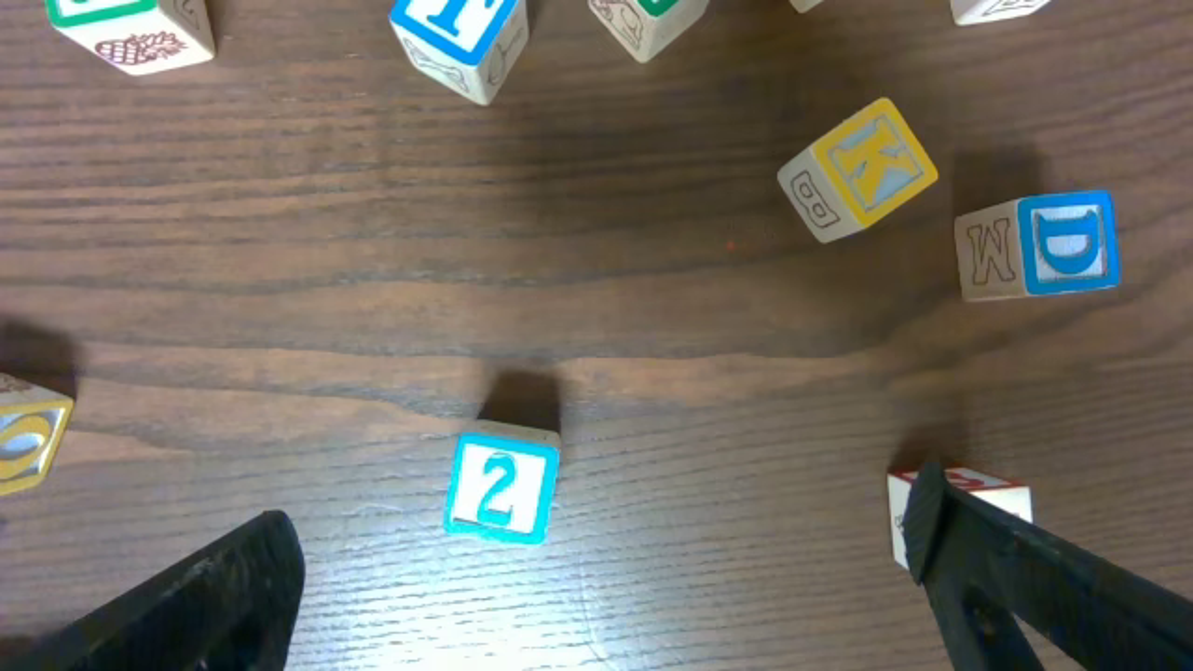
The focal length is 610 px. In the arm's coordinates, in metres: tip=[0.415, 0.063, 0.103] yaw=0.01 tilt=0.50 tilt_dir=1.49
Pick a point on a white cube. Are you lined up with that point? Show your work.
White cube: at (146, 36)
Spot straight below the gripper: (575, 458)
Offset right in the picture ≈ -0.131 m
Offset up in the picture ≈ 0.128 m
Picture right, in the arm's axes = (cos(yaw), sin(yaw)) = (cos(0.01), sin(0.01)) = (1.000, 0.010)
Picture up, in the arm's axes = (-sin(yaw), cos(yaw)) = (-0.010, 1.000)
Move = offset right · picture right + offset up · picture up = -0.131 · (1.000, 0.010) + 0.128 · (-0.010, 1.000) = (-0.132, 0.127) m
Target = tip + move = (0.415, 0.063) + (-0.132, 0.127) = (0.283, 0.190) m
Distance to move = √((-0.132)² + 0.127²) = 0.183 m
Lined up (within 0.02 m)? 0.183 ≥ 0.02, so no
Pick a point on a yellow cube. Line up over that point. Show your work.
Yellow cube: at (34, 409)
Spot straight below the gripper: (575, 458)
Offset right in the picture ≈ -0.165 m
Offset up in the picture ≈ 0.017 m
Picture right, in the arm's axes = (cos(yaw), sin(yaw)) = (cos(0.01), sin(0.01)) = (1.000, 0.010)
Picture up, in the arm's axes = (-sin(yaw), cos(yaw)) = (-0.010, 1.000)
Move = offset right · picture right + offset up · picture up = -0.165 · (1.000, 0.010) + 0.017 · (-0.010, 1.000) = (-0.165, 0.015) m
Target = tip + move = (0.415, 0.063) + (-0.165, 0.015) = (0.250, 0.078) m
Distance to move = √((-0.165)² + 0.015²) = 0.166 m
Already lined up (within 0.02 m)? 0.166 ≥ 0.02, so no
